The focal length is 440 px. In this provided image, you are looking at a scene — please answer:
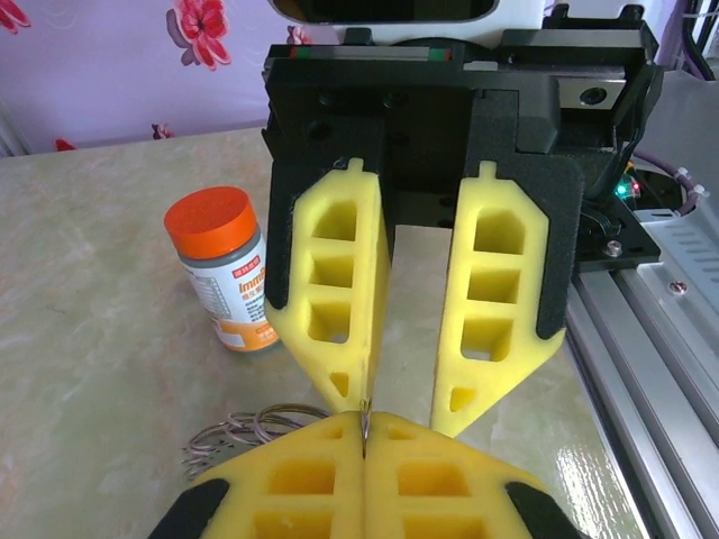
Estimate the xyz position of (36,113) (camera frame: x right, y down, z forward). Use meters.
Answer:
(-0.514, -0.247, 0.694)

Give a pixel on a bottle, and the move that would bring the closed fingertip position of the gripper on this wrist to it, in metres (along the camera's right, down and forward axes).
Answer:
(225,275), offset (-0.081, -0.026, 0.169)

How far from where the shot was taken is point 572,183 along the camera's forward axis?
9.7cm

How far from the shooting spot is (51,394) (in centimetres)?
30.8

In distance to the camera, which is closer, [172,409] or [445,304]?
[445,304]

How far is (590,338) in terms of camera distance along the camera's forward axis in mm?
293

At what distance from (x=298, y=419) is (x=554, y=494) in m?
0.15

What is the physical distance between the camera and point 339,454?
7.2 centimetres

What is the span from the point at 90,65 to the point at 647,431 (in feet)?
2.60

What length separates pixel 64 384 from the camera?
313 mm

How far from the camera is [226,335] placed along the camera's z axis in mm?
300

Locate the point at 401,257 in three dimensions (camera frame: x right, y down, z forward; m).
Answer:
(0.036, -0.010, 0.375)

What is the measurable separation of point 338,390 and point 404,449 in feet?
0.10

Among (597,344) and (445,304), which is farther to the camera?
(597,344)

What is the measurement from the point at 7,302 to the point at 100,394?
0.582 feet

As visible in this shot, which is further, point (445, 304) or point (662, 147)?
point (662, 147)

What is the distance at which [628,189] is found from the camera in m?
0.41

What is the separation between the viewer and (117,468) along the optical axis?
259 mm
